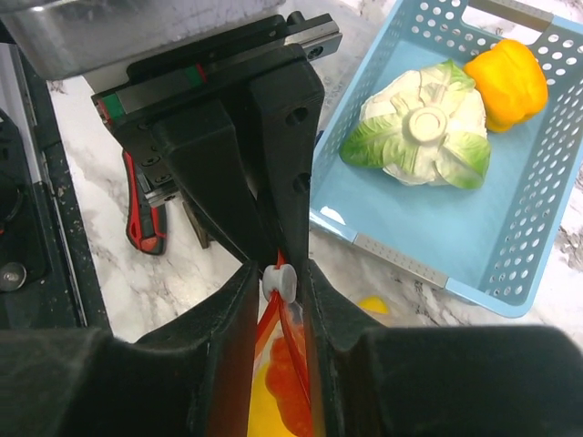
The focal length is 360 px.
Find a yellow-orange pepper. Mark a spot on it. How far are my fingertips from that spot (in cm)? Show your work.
Where the fingertips would meet: at (279, 267), depth ≈ 14.9 cm
Yellow-orange pepper: at (506, 81), depth ≈ 34.7 cm
Ahead = object depth − fingertip depth = 34.7 − 14.9 = 19.8 cm
Right of the fingertips ≈ 21.4 cm
Down from the fingertips ≈ -15.6 cm
Total distance = √(ahead² + right² + down²) = √(19.8² + 21.4² + (-15.6)²) = 33.1 cm
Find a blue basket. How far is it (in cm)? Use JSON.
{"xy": [438, 237], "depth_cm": 37.3}
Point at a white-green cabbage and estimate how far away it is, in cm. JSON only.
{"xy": [419, 127], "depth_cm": 31.7}
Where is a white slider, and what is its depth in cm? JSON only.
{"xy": [280, 283], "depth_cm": 14.9}
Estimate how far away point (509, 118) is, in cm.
35.7
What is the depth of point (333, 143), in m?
0.353
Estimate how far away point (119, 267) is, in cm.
37.4
